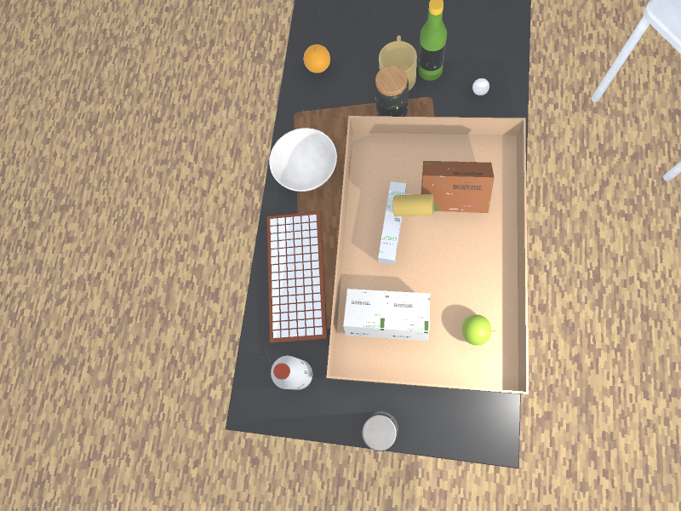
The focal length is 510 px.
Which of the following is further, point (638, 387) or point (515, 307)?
point (638, 387)

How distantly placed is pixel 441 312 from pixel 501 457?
31.6 centimetres

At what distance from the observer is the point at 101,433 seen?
5.823 feet

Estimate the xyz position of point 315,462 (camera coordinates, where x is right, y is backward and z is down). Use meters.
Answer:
(-0.082, -1.672, 0.672)

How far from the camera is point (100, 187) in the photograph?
2.030 metres

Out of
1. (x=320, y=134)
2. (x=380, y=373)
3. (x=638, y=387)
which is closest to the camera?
(x=380, y=373)

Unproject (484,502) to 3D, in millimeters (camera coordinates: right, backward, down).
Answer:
(446, -1585, 764)

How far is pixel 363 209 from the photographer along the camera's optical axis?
121.6 cm

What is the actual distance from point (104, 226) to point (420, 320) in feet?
4.727

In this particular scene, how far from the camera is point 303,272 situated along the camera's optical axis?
118.1 cm

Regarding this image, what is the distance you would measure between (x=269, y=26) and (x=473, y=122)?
1.304 metres

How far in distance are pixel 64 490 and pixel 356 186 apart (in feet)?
4.784

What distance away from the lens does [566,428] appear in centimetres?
161.3

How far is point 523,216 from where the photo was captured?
3.638ft

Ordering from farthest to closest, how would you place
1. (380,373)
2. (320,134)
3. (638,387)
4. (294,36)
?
(638,387) → (294,36) → (320,134) → (380,373)

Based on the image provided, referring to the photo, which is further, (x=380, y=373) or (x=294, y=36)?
(x=294, y=36)

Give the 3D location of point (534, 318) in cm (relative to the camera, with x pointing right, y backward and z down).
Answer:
(64.6, -171.1, 21.1)

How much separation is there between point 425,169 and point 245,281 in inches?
37.47

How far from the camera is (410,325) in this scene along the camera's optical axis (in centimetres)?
105.9

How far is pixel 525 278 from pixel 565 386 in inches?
30.41

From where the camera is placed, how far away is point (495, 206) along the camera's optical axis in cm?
118.1

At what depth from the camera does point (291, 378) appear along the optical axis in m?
0.998
